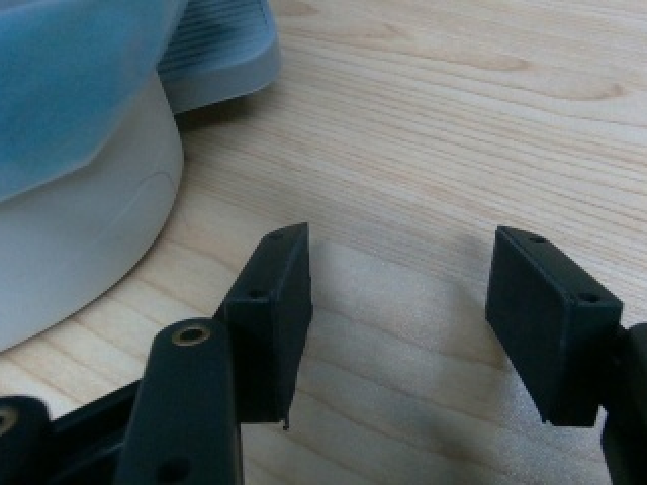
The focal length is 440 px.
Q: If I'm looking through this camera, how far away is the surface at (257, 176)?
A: About 0.136 m.
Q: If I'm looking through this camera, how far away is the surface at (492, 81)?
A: About 0.151 m.
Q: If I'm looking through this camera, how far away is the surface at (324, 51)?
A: About 0.164 m.
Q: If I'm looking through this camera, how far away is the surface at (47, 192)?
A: About 0.086 m.
